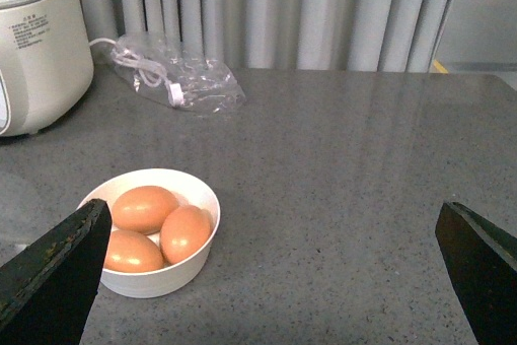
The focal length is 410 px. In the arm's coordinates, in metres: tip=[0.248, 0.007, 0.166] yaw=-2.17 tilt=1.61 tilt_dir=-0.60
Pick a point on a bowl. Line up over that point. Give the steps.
Bowl: at (157, 282)
Where the gripper would land: below the image
Offset right in the image ≈ -0.069 m
Offset up in the image ≈ 0.129 m
Image right, in the arm's axes = (cos(yaw), sin(yaw)) = (cos(-2.17), sin(-2.17)) = (-0.564, -0.826)
Image up, in the arm's axes = (-sin(yaw), cos(yaw)) = (0.826, -0.564)
Move = offset right × image right + offset up × image up = -0.069 × (-0.564, -0.826) + 0.129 × (0.826, -0.564) = (0.145, -0.016) m
New position = tip + move = (0.248, 0.007) + (0.145, -0.016) = (0.393, -0.009) m
Length of the move = √(0.145² + (-0.016)²) = 0.146 m
Already lined up (within 0.02 m)? 0.146 ≥ 0.02, so no
